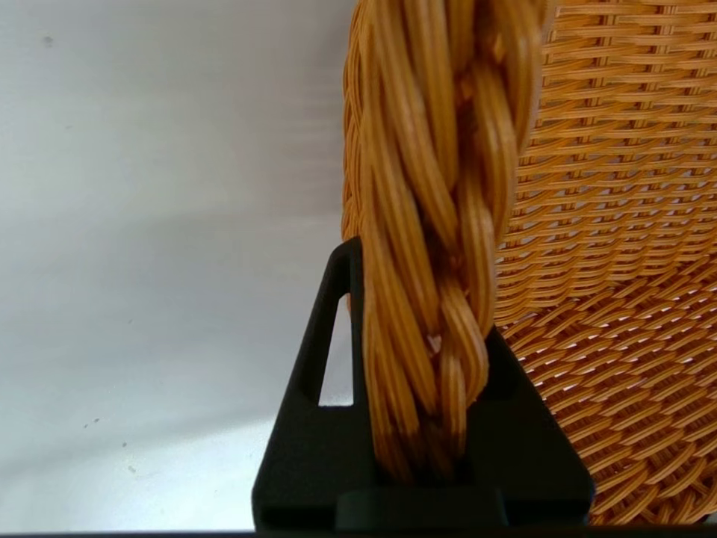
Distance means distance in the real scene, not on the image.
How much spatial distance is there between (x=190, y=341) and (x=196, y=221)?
51mm

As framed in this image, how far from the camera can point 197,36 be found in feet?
0.455

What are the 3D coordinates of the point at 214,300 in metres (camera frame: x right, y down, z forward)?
(-0.055, 0.012, 0.183)

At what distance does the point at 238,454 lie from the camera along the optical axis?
228 millimetres

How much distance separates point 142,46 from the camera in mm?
135

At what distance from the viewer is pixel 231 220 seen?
0.170 meters

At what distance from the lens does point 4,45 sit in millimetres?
124

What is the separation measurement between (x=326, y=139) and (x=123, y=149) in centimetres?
6.4

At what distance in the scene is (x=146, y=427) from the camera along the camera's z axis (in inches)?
7.88

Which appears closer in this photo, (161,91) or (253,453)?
(161,91)

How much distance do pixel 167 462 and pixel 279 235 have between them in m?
0.120

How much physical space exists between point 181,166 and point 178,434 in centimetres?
12.0

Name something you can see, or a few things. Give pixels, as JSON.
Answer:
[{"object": "fat braid", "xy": [433, 225]}]

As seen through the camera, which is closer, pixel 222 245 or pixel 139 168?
pixel 139 168

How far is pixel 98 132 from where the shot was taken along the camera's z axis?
14.1 centimetres

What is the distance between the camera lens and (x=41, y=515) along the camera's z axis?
203mm

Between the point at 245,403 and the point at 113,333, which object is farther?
the point at 245,403

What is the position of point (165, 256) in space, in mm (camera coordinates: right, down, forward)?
(-67, -4, 167)
